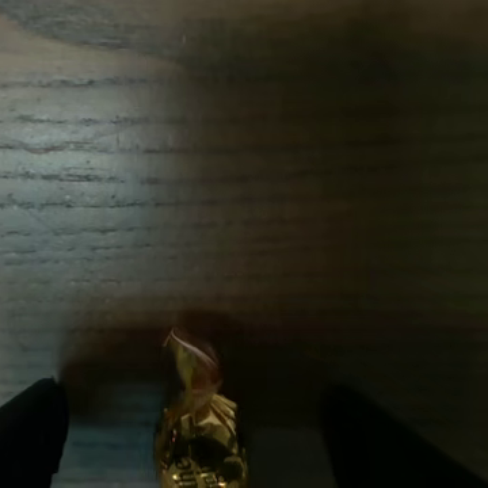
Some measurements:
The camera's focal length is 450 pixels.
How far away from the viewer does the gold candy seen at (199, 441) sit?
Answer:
84mm
